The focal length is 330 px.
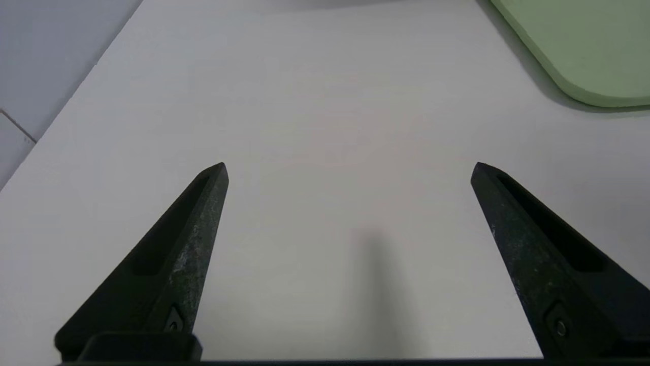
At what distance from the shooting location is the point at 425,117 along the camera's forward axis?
0.252 metres

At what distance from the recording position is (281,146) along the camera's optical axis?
0.250 metres

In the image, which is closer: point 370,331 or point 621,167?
point 370,331

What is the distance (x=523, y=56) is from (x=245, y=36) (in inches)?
10.73

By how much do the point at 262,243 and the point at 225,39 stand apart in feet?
0.832

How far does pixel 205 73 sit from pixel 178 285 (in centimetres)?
28.5

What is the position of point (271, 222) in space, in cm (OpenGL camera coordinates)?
(-3.2, -2.7, -21.1)

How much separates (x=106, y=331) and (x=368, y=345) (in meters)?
0.132

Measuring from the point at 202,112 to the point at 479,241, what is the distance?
0.237 meters

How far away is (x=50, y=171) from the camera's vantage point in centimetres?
26.1

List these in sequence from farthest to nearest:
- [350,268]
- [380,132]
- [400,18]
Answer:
[400,18] > [380,132] > [350,268]

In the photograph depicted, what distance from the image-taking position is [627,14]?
0.298 metres

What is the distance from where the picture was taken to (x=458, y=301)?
171 millimetres

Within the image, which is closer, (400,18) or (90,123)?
(90,123)

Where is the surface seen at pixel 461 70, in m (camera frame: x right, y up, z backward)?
(0.120, 0.095, -0.280)

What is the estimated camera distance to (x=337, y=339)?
0.166 metres

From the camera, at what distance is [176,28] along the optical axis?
0.381 m

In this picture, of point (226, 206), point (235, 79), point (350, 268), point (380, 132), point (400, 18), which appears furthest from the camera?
point (400, 18)

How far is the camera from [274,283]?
187 mm

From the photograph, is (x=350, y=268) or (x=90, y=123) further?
(x=90, y=123)

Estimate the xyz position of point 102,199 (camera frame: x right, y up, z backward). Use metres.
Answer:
(-0.161, -0.014, -0.239)

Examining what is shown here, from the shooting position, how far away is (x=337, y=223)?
8.10 inches

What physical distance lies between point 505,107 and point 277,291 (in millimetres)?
214
